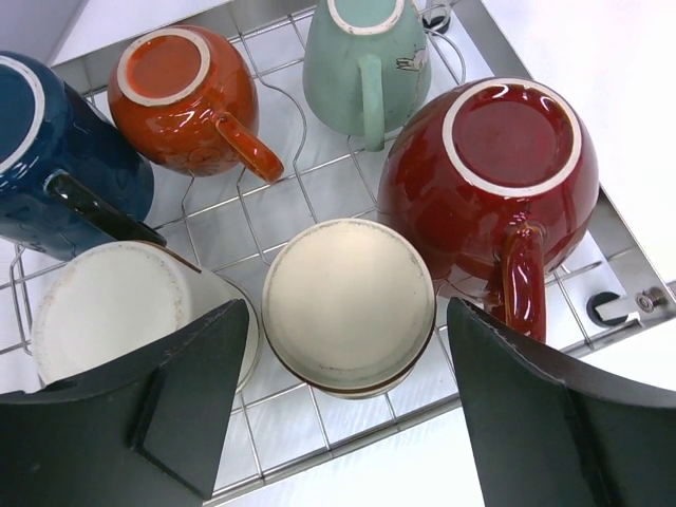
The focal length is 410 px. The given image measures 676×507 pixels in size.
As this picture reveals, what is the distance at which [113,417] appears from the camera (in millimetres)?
66

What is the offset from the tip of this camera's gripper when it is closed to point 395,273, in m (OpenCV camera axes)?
(0.018, -0.012, 0.003)

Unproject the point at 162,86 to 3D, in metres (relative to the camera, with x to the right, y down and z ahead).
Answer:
(-0.094, -0.087, 0.212)

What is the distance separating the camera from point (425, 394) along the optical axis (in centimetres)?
26.5

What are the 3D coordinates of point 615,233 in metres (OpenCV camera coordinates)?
(0.144, -0.011, 0.217)

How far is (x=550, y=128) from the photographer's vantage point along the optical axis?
166 millimetres

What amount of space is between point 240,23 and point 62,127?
0.154 m

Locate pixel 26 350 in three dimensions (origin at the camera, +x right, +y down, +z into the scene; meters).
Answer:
(-0.198, 0.060, 0.255)

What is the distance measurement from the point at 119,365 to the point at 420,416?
168mm

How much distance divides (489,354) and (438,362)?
177mm

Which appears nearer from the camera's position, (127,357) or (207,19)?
(127,357)

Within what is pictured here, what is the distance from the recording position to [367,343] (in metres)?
0.147

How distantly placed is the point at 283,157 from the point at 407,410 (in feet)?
0.666

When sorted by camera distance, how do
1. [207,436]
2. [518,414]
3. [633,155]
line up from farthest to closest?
[633,155] → [207,436] → [518,414]

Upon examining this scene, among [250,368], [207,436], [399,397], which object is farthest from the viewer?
[399,397]

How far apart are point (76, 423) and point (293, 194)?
0.263 meters

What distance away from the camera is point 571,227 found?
0.177 meters

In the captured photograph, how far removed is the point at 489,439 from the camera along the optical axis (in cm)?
10.4

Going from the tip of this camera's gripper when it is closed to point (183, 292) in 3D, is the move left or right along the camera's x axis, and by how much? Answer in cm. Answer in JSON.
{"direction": "left", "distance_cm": 6.2}

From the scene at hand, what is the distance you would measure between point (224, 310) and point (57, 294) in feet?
0.271

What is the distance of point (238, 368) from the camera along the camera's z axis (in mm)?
135

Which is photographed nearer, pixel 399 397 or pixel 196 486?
pixel 196 486

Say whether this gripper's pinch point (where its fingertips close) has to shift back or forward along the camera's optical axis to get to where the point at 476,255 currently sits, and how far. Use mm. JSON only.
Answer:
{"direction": "forward", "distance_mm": 27}

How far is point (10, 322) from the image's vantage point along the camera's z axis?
0.260 meters

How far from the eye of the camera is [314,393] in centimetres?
27.2

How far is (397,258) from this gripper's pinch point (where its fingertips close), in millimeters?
26
